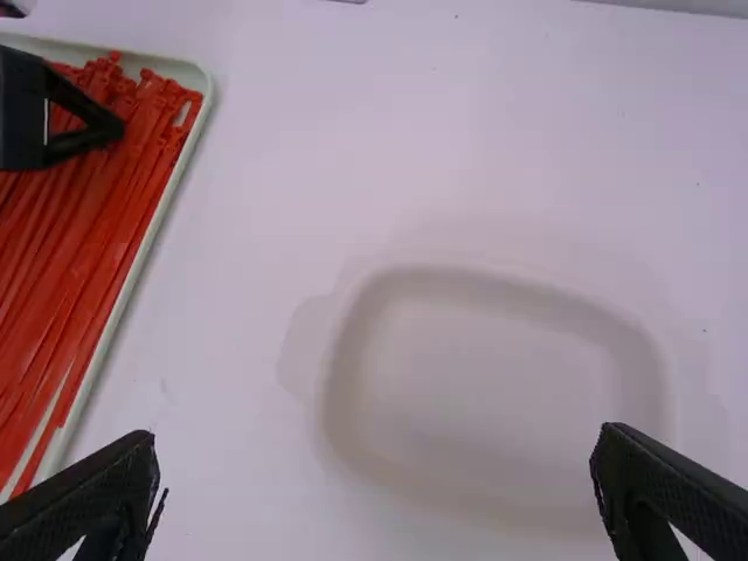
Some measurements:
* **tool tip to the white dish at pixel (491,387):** 20.7 centimeters
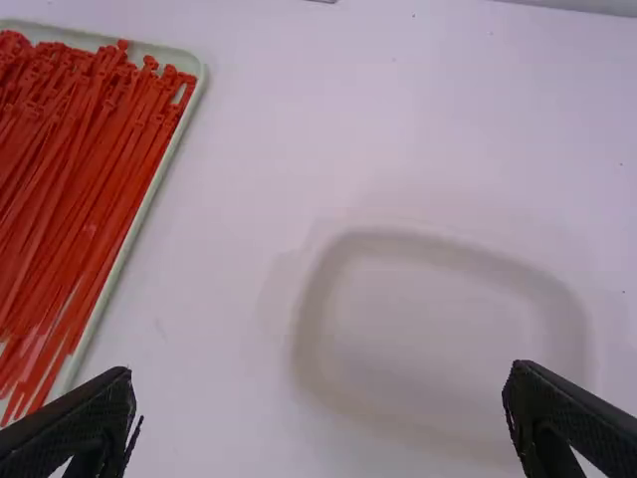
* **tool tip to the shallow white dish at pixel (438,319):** 21.2 centimeters
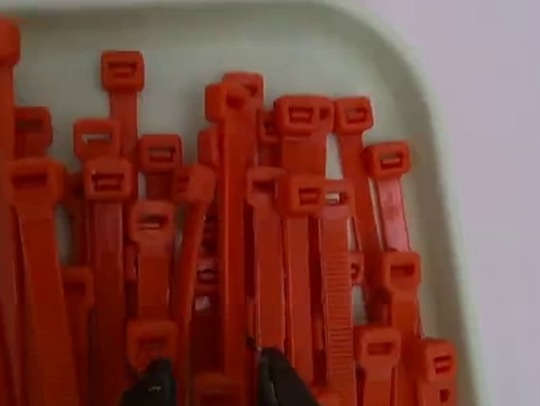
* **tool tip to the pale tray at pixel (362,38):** 8.3 centimeters
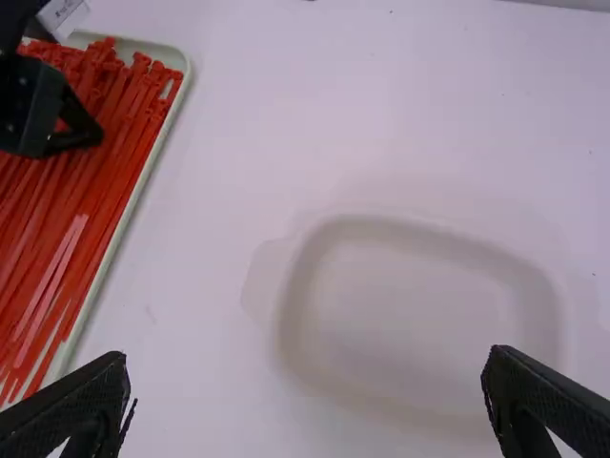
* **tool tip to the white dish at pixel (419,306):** 21.0 centimeters
